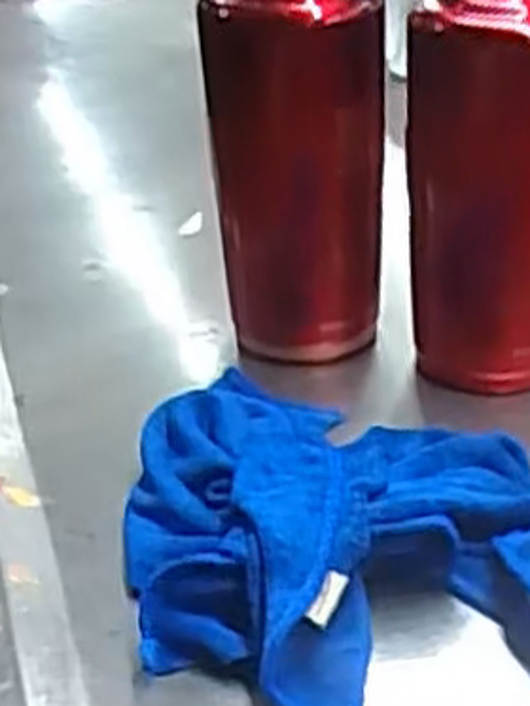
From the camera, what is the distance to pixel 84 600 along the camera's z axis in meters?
0.488

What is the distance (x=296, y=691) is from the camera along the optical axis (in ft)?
1.364

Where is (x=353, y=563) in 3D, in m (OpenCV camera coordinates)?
(0.032, 0.076, 0.450)

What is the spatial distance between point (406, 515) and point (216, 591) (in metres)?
0.077

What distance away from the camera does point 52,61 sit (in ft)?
3.955

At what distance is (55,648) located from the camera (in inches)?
18.19

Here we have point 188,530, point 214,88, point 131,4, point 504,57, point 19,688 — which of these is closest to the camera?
point 19,688

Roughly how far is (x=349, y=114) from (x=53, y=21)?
0.686 meters

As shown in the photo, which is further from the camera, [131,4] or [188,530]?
[131,4]

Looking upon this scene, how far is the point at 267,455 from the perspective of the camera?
515 millimetres

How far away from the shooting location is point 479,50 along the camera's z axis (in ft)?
1.811

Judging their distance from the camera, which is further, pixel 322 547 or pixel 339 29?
pixel 339 29

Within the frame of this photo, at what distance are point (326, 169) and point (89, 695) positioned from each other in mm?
312

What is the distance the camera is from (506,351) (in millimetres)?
594

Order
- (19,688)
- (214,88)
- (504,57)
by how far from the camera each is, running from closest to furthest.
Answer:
(19,688), (504,57), (214,88)

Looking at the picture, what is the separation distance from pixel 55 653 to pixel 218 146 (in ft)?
1.023

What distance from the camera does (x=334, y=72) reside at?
1.943ft

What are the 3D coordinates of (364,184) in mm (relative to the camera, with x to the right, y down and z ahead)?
(51, -83, 651)

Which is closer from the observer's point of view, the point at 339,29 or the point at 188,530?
the point at 188,530

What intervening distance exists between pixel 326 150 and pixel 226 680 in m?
0.297

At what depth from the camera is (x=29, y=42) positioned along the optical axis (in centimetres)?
119.6

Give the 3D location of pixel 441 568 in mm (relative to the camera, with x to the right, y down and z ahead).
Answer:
(68, 82, 471)

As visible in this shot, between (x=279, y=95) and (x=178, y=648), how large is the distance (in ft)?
0.929
